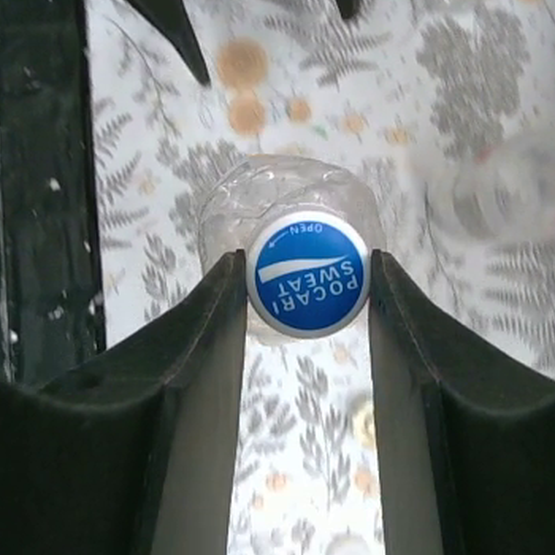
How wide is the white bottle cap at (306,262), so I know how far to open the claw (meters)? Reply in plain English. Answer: It's about 0.027 metres across.
